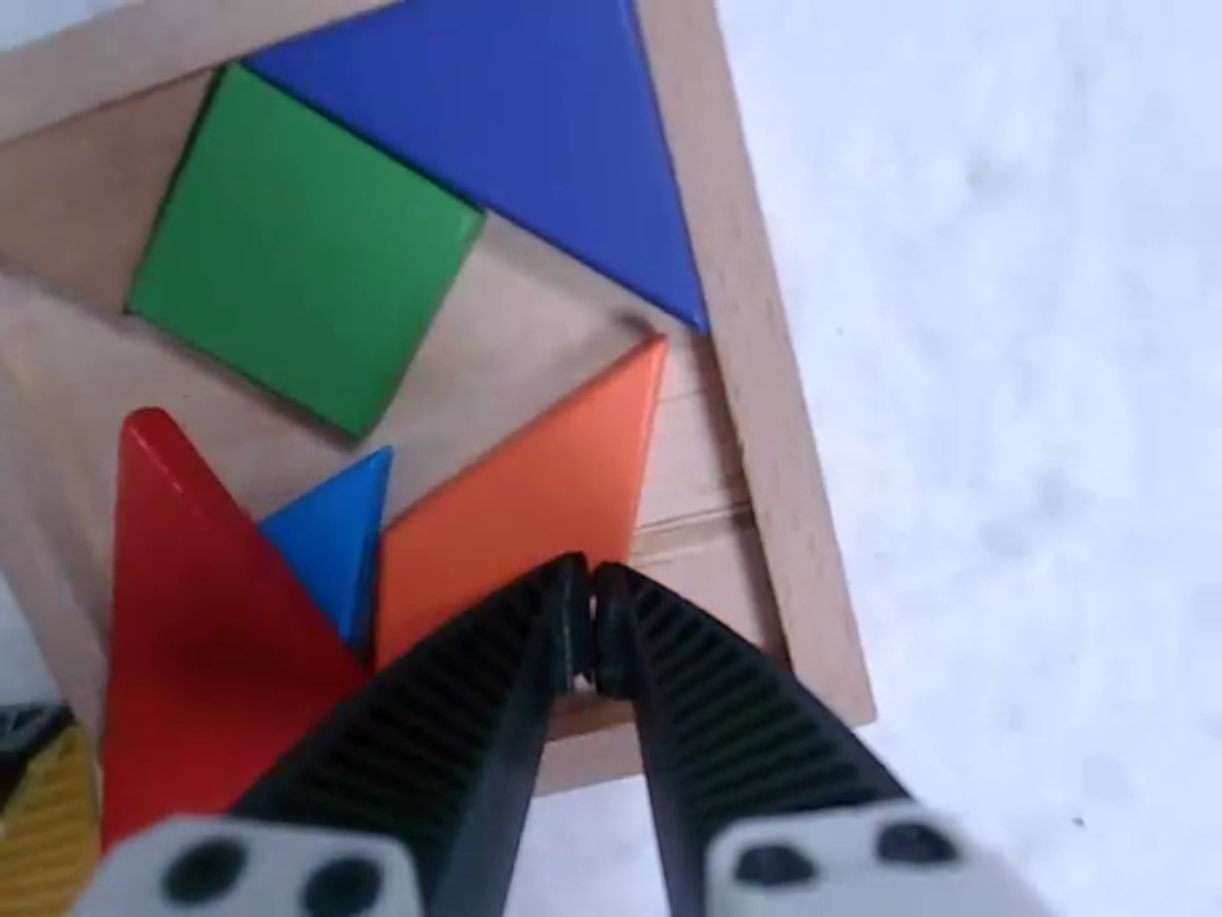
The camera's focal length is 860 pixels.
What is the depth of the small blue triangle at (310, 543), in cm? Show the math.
Physical size ~ 1.6 cm
Endpoints: (268, 538), (376, 551)
Size in the image = sqrt((376 - 268)**2 + (551 - 538)**2) = 109 px
Distance from the camera = focal length * physical size / size in the image = 860 * 1.6 / 109 = 12.6 cm
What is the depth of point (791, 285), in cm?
12.3
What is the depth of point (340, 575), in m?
0.132
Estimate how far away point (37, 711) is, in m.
0.145
